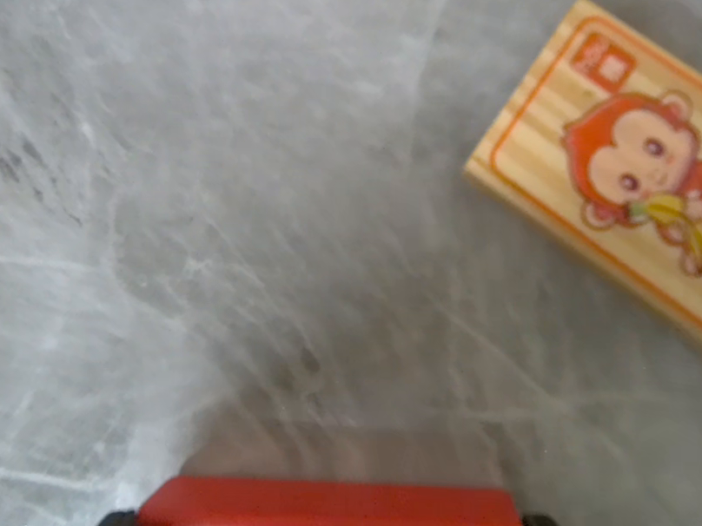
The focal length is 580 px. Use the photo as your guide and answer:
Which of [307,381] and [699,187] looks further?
[307,381]

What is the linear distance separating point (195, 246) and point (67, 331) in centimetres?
3.0

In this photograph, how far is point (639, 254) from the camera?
0.284 feet

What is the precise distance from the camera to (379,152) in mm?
105

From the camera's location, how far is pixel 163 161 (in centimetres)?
10.9

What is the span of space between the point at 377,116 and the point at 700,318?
58 millimetres

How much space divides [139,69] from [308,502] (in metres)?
0.079

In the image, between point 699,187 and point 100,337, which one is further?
point 100,337

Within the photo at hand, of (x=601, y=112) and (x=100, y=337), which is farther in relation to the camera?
(x=100, y=337)

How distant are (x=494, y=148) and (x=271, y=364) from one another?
0.174 ft

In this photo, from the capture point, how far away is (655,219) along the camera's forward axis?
86 mm

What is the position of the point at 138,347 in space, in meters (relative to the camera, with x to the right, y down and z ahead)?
(-0.040, 0.015, 0.111)

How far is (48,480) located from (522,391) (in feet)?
0.295

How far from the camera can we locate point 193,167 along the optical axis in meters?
0.109

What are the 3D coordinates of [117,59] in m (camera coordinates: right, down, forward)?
(-0.046, -0.037, 0.110)

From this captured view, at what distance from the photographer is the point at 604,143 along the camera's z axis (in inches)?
3.39

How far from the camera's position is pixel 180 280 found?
110 mm

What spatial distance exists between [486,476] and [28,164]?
102mm

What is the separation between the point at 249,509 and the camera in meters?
0.092

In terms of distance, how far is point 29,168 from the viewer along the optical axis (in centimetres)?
11.3

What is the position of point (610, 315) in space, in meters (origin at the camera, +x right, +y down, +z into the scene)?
(0.043, 0.008, 0.101)
